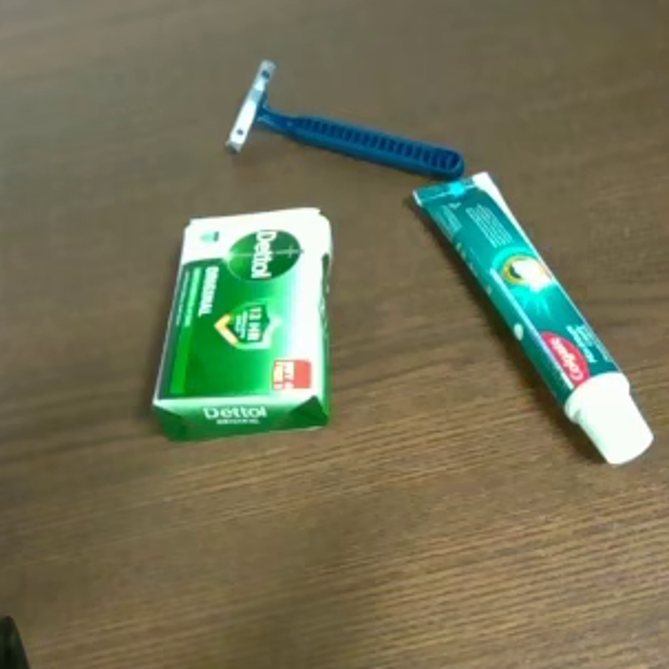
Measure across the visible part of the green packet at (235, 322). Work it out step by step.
Physical size ≈ 5.6 cm
Edges: (169, 322), (326, 324)
Apparent size = √((326 - 169)² + (324 - 322)²) = 157 px
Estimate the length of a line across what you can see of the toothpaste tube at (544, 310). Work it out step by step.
Physical size ≈ 2.3 cm
Edges: (514, 332), (567, 295)
Apparent size = √((567 - 514)² + (332 - 295)²) = 65 px
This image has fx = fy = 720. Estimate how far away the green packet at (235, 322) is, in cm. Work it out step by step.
Distance = focal length · physical size / apparent size = 720 · 5.6 / 157 = 25.7 cm
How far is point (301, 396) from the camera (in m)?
0.235
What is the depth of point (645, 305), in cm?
27.1
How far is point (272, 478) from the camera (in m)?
0.245
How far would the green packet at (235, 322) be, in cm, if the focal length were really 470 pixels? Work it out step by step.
Distance = focal length · physical size / apparent size = 470 · 5.6 / 157 = 16.8 cm
